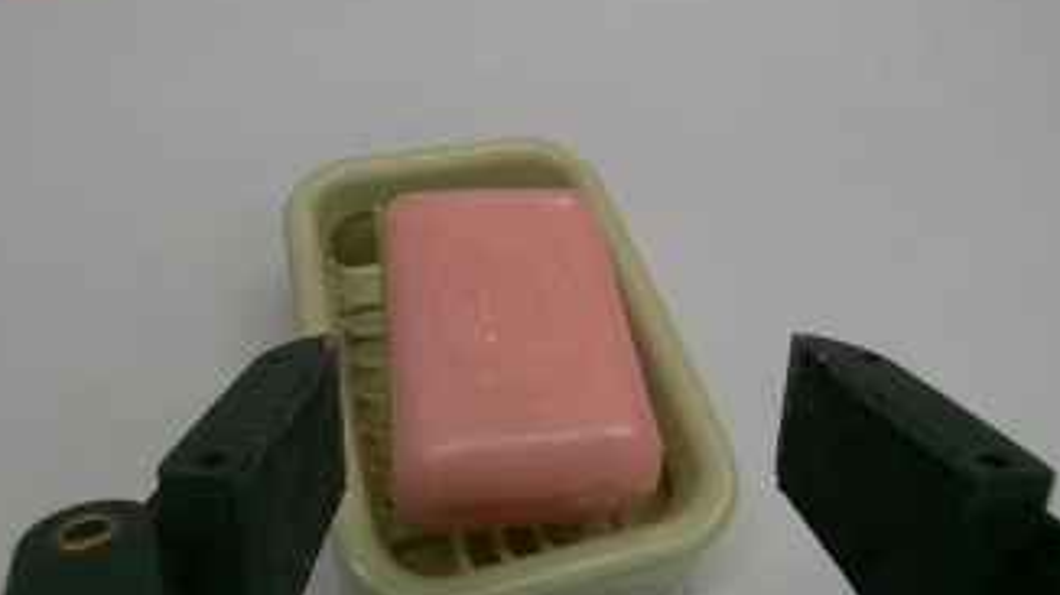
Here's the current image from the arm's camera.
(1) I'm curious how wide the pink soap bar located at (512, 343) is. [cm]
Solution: 5.3 centimetres
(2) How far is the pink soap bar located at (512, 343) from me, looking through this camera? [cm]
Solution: 14.7 centimetres
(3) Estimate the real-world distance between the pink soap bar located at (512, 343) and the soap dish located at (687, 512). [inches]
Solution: 1.9 inches
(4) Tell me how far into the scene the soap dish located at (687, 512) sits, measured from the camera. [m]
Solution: 0.143 metres
